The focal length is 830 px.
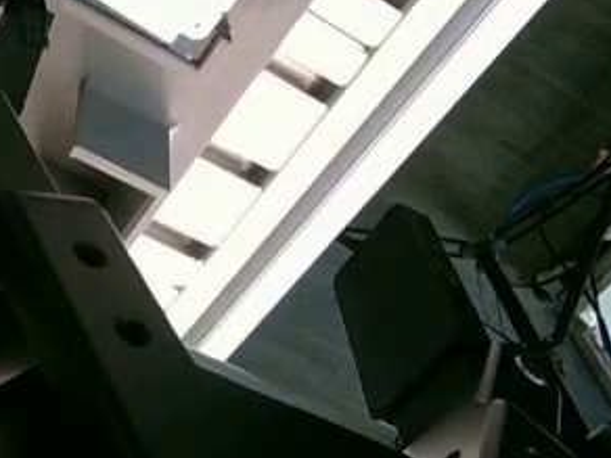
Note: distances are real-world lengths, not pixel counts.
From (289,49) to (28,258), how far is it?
204 mm

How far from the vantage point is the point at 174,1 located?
23.7 centimetres

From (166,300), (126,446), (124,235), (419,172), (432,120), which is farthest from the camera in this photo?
(419,172)

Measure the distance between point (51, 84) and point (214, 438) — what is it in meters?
0.21

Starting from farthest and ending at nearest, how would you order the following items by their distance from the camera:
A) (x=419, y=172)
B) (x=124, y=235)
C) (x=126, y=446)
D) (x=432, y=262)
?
(x=419, y=172) > (x=124, y=235) > (x=432, y=262) > (x=126, y=446)

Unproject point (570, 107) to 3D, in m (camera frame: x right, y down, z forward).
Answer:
(0.391, -0.184, 1.319)

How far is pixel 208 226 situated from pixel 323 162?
50 millimetres

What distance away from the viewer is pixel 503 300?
3.972ft

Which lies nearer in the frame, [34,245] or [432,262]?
[34,245]

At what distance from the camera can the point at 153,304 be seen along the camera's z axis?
0.09 m

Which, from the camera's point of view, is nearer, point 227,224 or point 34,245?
point 34,245

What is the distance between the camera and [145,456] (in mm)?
69

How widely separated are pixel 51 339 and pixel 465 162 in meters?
1.30

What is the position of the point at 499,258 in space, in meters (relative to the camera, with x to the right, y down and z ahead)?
(0.299, 0.045, 1.386)

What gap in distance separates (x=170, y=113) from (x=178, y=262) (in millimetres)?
69

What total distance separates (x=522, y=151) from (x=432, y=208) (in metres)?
0.16

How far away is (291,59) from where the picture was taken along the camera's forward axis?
0.28m

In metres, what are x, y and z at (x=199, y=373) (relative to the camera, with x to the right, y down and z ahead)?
(-0.010, 0.014, 0.082)

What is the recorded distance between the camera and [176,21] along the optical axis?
0.791 feet

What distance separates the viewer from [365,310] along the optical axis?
0.499 feet

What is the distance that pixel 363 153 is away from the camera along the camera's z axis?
305mm

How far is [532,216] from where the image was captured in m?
1.29

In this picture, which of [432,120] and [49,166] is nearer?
[49,166]
